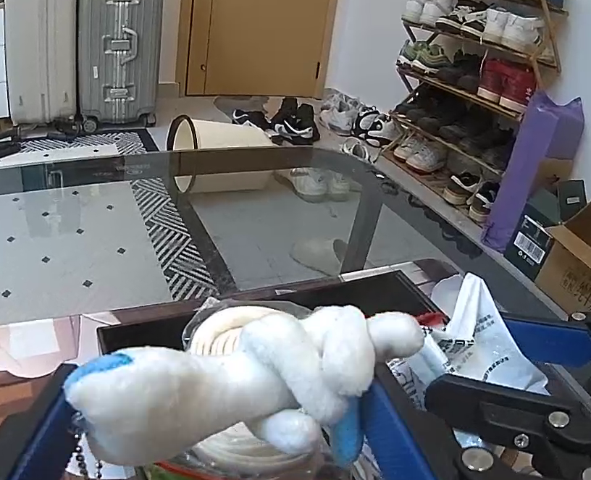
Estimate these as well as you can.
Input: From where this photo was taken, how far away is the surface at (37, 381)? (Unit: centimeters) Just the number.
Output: 22
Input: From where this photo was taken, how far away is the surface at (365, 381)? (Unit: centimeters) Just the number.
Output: 11
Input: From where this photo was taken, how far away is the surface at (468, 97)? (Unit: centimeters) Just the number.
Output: 151
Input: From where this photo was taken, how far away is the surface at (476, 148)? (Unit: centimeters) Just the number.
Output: 156
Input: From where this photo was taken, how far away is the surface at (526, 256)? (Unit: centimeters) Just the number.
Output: 136
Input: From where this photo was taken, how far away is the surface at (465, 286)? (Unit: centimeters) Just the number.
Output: 19
